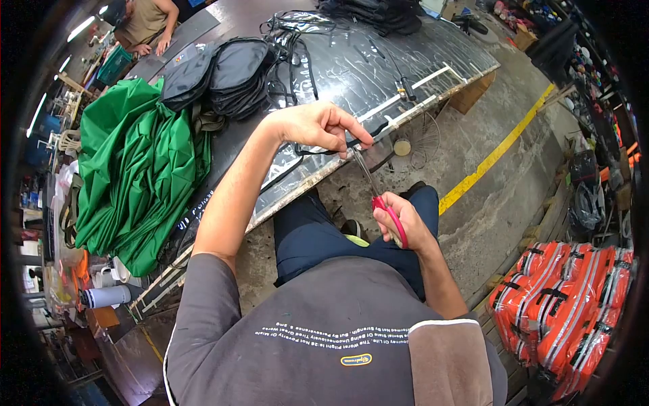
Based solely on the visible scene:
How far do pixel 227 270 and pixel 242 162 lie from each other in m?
0.176

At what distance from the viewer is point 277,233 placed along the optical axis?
2.030ft

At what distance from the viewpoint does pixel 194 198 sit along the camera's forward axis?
0.541 m

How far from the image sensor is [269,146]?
1.004 ft

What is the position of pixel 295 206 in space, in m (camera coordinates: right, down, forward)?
(-0.100, -0.004, 0.622)

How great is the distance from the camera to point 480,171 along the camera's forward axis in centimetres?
123.5

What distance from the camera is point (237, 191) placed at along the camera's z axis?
301 mm

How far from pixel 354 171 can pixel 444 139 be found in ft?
2.404

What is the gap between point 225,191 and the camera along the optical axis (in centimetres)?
29.9

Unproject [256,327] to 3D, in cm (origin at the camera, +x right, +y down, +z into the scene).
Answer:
(-9.5, 15.7, 22.9)

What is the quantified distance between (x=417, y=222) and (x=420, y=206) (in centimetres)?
31.7

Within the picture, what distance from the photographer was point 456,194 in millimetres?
1210

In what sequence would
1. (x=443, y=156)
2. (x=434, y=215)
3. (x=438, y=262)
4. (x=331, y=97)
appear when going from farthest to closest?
1. (x=443, y=156)
2. (x=434, y=215)
3. (x=331, y=97)
4. (x=438, y=262)

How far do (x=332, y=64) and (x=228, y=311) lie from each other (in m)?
0.712

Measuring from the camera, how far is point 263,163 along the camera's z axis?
315 millimetres

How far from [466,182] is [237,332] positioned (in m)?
1.501

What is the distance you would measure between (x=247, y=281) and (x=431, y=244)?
4.142 ft

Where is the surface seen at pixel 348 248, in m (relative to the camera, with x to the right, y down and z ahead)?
(0.053, 0.111, 0.562)

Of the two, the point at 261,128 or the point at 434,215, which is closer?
the point at 261,128

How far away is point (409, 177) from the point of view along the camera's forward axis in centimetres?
125.5

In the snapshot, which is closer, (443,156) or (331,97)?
(331,97)

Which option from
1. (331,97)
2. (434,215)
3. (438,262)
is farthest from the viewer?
(434,215)
